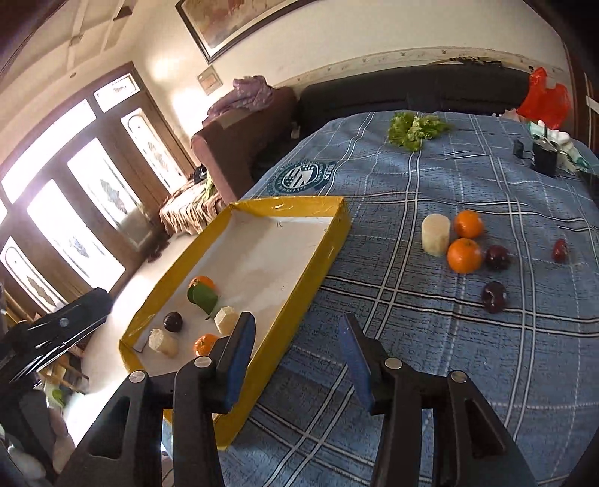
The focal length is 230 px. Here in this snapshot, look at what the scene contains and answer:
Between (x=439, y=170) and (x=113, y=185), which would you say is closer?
(x=439, y=170)

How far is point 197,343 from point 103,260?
10.043 feet

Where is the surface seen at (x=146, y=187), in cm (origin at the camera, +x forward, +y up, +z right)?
(251.4, 94.9, -201.1)

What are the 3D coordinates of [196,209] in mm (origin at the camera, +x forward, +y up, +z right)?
(1805, 413, -848)

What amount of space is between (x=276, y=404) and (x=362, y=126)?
2.070 ft

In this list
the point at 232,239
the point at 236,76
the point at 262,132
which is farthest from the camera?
the point at 236,76

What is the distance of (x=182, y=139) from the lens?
8.963ft

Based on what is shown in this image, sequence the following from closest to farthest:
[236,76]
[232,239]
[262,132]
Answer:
[232,239], [262,132], [236,76]

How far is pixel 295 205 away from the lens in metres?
0.334

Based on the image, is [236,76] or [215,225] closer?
[215,225]

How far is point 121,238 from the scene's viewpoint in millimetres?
2349

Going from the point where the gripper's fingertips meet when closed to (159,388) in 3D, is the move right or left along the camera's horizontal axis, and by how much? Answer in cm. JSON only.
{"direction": "left", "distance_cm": 5.1}

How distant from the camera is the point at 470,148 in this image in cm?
31.2

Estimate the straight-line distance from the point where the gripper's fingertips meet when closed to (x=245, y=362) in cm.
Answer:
4.4

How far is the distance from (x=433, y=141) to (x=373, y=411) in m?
0.501

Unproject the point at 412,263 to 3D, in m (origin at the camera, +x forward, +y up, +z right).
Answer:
(0.222, -0.005, 0.124)

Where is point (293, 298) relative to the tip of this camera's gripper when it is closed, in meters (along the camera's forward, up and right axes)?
(0.074, 0.001, -0.004)

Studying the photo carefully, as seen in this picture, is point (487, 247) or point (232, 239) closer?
point (487, 247)

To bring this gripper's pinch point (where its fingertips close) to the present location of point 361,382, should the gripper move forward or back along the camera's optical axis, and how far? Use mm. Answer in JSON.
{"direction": "back", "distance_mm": 56}

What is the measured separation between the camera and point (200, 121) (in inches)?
91.94

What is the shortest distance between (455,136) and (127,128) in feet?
11.294

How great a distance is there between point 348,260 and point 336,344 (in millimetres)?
101

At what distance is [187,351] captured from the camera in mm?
245

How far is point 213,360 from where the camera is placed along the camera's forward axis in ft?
0.257

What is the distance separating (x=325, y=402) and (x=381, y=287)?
12.3cm

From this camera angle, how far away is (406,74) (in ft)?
3.098

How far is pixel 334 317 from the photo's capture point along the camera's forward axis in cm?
21.8
